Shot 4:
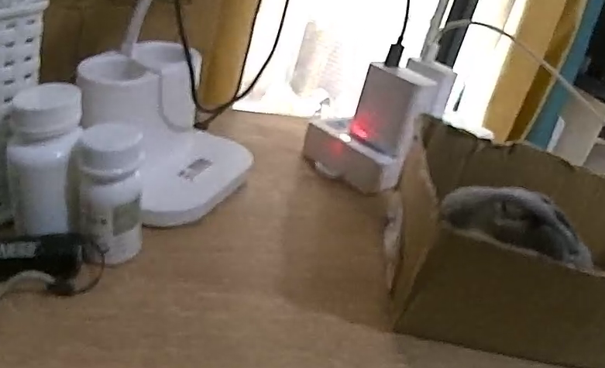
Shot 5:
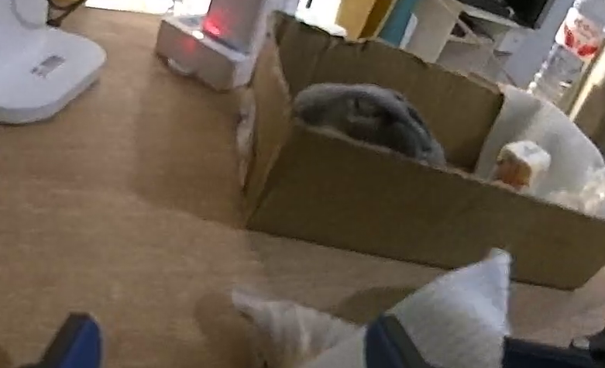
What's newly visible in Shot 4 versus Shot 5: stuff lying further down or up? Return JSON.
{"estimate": "up"}
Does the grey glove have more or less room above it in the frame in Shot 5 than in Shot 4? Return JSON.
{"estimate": "less"}
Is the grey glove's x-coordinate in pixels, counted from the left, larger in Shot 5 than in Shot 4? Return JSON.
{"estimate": "no"}
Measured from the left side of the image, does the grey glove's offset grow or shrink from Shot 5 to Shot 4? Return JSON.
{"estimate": "grow"}
